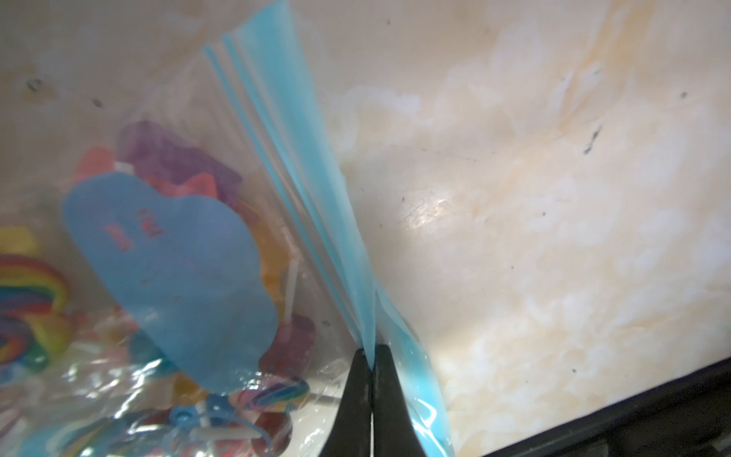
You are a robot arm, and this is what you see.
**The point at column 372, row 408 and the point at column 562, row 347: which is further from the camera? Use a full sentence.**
Given the point at column 372, row 408 and the point at column 562, row 347, the farther one from the lens is the point at column 562, row 347.

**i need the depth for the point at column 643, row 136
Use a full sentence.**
The depth of the point at column 643, row 136 is 8.2 cm.

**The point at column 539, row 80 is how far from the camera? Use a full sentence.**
The range from the camera to the point at column 539, row 80 is 7.3 cm.

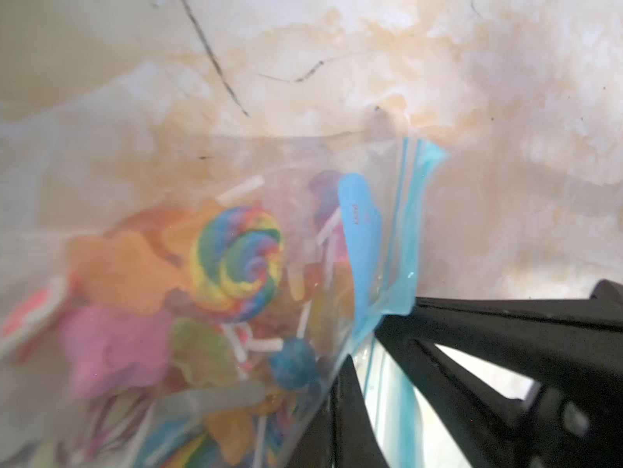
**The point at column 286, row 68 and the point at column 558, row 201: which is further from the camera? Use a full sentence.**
Given the point at column 286, row 68 and the point at column 558, row 201, the farther one from the lens is the point at column 558, row 201.

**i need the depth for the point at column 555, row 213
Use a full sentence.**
The depth of the point at column 555, row 213 is 16.9 cm.

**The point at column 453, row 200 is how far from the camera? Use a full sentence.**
The range from the camera to the point at column 453, row 200 is 12.6 cm.

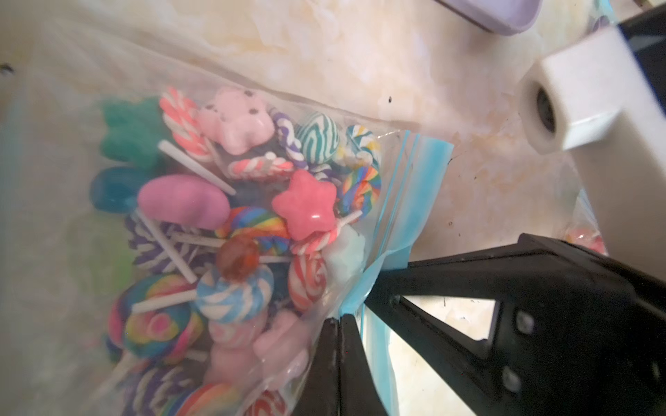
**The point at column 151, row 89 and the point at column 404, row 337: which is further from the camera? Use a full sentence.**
Given the point at column 151, row 89 and the point at column 404, row 337, the farther one from the lens is the point at column 404, row 337.

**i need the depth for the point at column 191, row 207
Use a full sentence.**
The depth of the point at column 191, row 207 is 7.8 cm.

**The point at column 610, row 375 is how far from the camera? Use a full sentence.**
The range from the camera to the point at column 610, row 375 is 7.1 cm.

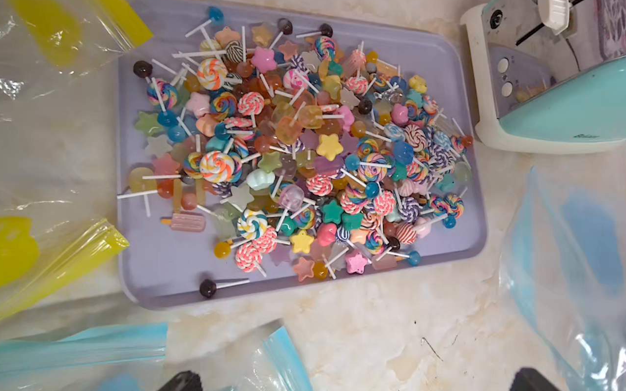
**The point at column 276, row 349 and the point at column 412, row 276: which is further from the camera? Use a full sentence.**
Given the point at column 276, row 349 and the point at column 412, row 276, the farther one from the lens is the point at column 412, row 276.

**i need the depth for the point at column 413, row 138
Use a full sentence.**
The depth of the point at column 413, row 138 is 33.9 cm.

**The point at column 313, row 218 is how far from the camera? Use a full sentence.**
The range from the camera to the point at column 313, row 218 is 32.1 cm.

